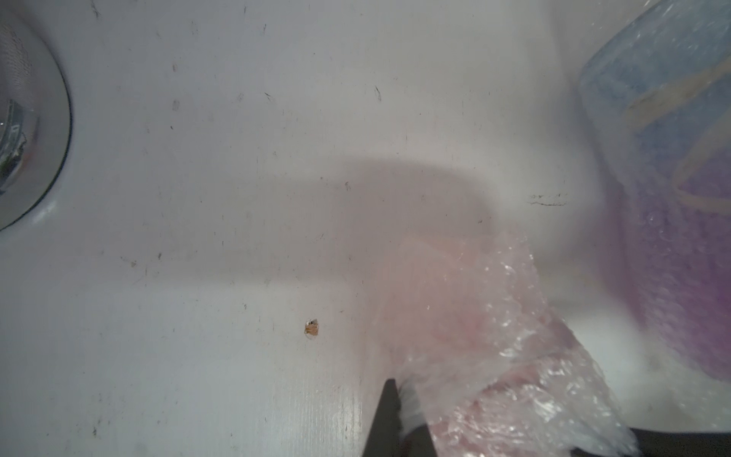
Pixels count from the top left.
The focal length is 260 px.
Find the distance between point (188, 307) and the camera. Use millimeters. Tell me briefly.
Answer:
I'd estimate 163 mm.
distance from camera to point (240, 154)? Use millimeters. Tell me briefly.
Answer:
The depth is 172 mm.
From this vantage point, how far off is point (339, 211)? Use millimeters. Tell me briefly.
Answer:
It's about 180 mm away.
